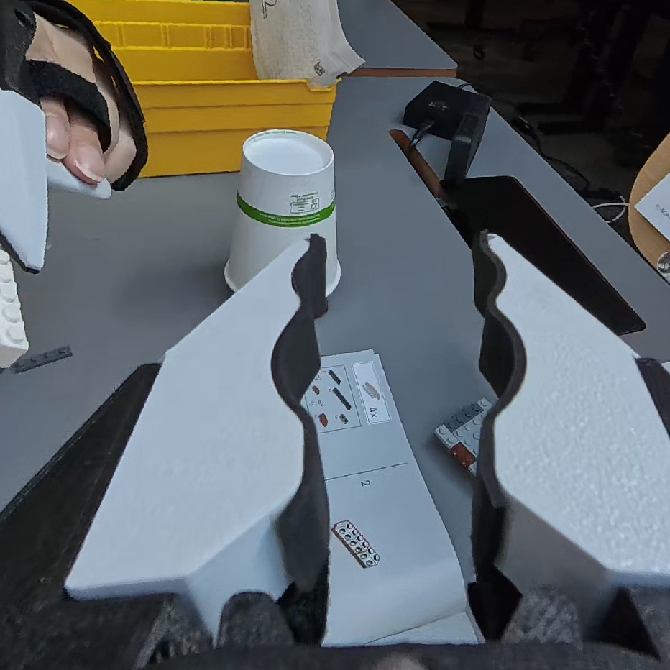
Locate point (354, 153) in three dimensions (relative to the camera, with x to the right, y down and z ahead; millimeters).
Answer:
(28, -210, 645)

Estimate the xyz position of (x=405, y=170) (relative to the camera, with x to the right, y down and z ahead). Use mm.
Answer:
(83, -187, 629)

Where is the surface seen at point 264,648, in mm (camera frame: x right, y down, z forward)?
(-6, 29, 58)

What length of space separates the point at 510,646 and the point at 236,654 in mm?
25

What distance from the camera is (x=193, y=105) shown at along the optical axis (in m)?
0.527

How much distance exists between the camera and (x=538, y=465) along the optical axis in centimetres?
7.4

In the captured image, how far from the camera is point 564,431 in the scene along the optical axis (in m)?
0.078

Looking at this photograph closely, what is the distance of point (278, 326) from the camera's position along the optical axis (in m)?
0.103

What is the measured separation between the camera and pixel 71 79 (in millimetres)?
241

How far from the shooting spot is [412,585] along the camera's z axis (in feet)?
1.037

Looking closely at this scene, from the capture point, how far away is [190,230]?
1.733ft

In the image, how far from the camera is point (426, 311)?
478mm

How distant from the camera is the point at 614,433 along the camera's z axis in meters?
0.077
